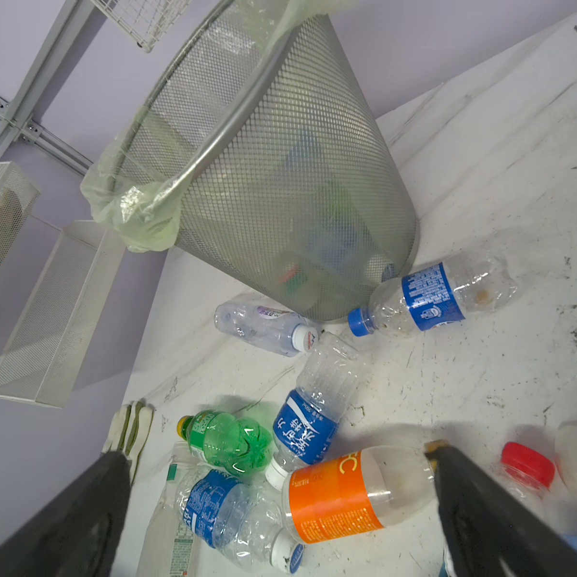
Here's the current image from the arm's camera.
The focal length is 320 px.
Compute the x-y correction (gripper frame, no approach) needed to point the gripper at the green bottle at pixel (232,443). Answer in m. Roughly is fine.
Left by 0.05 meters, then down by 0.25 meters
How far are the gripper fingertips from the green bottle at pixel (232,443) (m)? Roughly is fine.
Roughly 0.33 meters
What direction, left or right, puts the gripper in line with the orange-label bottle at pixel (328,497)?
Right
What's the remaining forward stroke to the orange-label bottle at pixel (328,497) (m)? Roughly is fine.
Roughly 0.11 meters
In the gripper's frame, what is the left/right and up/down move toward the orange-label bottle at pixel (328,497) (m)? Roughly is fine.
Right by 0.05 meters, then down by 0.20 meters
